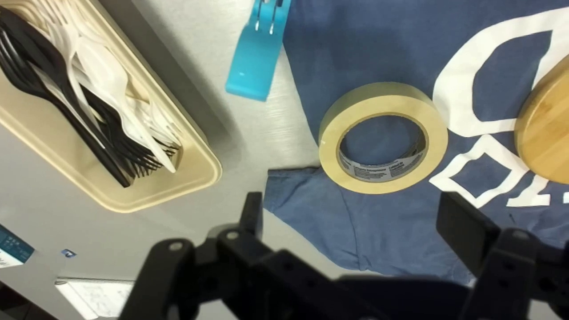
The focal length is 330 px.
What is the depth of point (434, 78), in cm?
27.4
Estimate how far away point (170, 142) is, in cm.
32.1
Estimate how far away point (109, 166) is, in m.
0.341
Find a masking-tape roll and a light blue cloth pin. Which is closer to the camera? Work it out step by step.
Masking-tape roll: pixel (380, 99), depth ≈ 26.5 cm
Light blue cloth pin: pixel (250, 79), depth ≈ 16.6 cm
Comparison: 16.6 < 26.5
Closer: light blue cloth pin
